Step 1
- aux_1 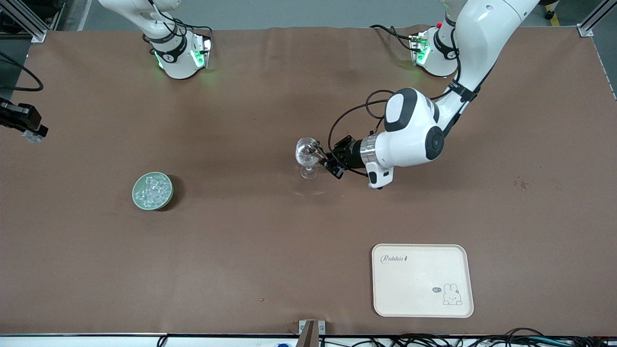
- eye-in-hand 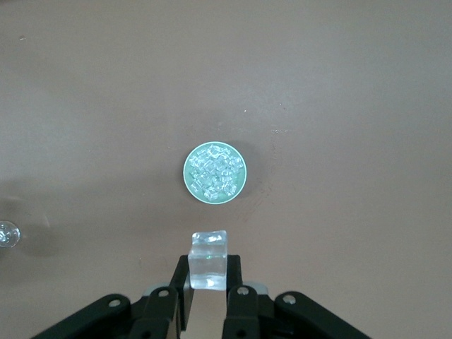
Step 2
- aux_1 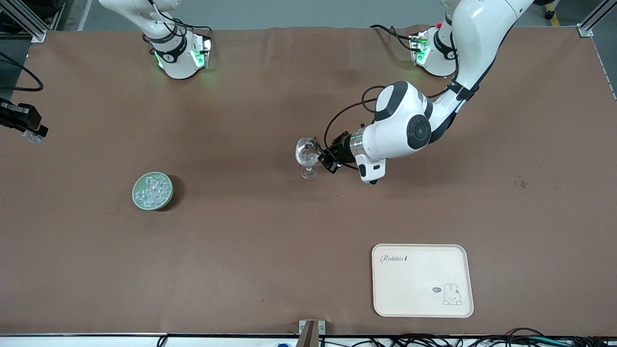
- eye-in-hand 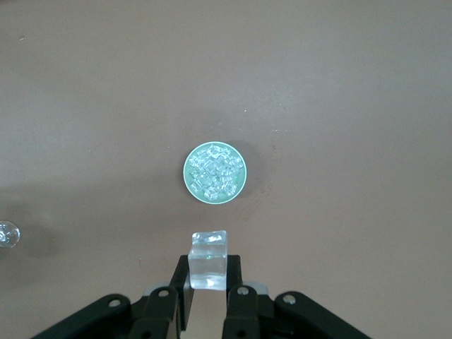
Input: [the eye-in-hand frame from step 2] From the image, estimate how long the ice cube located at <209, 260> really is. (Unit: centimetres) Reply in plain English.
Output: The true length of the ice cube located at <209, 260>, not its pixel size, is 3.2 centimetres.
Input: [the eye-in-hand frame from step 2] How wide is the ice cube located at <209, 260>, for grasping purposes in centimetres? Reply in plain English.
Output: From the image, the width of the ice cube located at <209, 260> is estimated at 2.0 centimetres.
